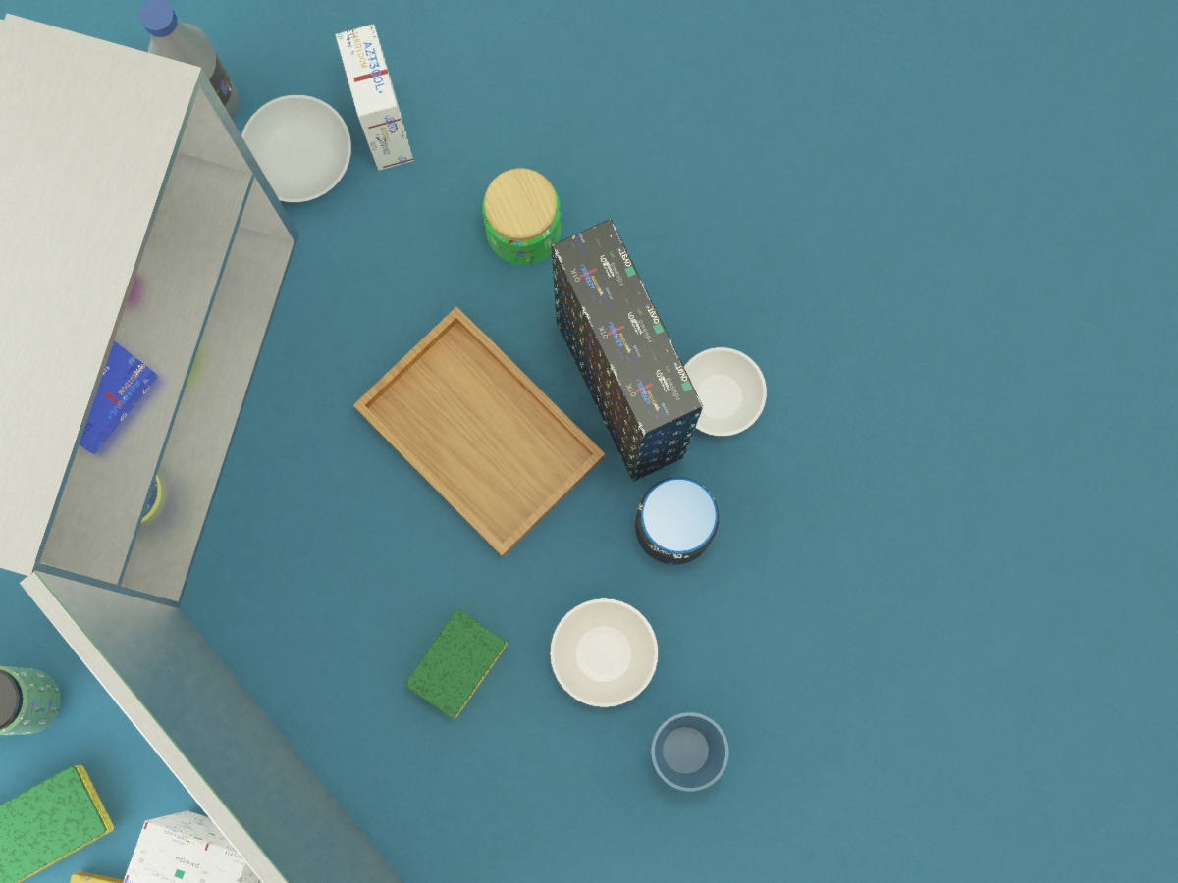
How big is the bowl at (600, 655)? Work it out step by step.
Actual size ~ 10.2 cm
Edge pixels: (566, 690), (641, 615)
Apparent size = sqrt((641 - 566)**2 + (690 - 615)**2) = 106 px
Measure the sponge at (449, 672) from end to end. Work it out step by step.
Actual size ~ 8.8 cm
Edge pixels: (429, 702), (482, 626)
Apparent size = sqrt((482 - 429)**2 + (702 - 626)**2) = 93 px
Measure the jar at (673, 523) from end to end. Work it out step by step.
Actual size ~ 8.2 cm
Edge pixels: (652, 556), (700, 484)
Apparent size = sqrt((700 - 652)**2 + (556 - 484)**2) = 87 px
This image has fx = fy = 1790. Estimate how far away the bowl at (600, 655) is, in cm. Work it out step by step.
Distance = focal length * actual size / apparent size = 1790 * 10.2 / 106 = 172.2 cm
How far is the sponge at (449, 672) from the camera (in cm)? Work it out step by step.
Distance = focal length * actual size / apparent size = 1790 * 8.8 / 93 = 169.4 cm
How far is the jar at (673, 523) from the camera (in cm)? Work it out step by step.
Distance = focal length * actual size / apparent size = 1790 * 8.2 / 87 = 168.7 cm
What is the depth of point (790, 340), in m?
1.791
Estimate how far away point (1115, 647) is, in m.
1.745
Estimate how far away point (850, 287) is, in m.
1.799
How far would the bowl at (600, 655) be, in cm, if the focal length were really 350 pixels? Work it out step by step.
Distance = focal length * actual size / apparent size = 350 * 10.2 / 106 = 33.7 cm
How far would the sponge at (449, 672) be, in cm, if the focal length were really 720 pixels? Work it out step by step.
Distance = focal length * actual size / apparent size = 720 * 8.8 / 93 = 68.1 cm
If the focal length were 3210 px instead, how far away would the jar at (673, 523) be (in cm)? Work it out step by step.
Distance = focal length * actual size / apparent size = 3210 * 8.2 / 87 = 302.6 cm
